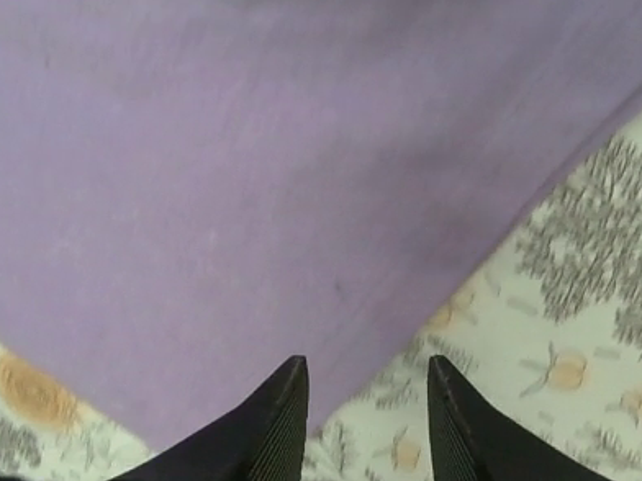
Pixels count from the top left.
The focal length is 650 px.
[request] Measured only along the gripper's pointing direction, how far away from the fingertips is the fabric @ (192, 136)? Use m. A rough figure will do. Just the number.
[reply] 0.09
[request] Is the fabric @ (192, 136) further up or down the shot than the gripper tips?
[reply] up
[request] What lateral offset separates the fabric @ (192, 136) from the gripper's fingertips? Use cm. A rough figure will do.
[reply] left: 6
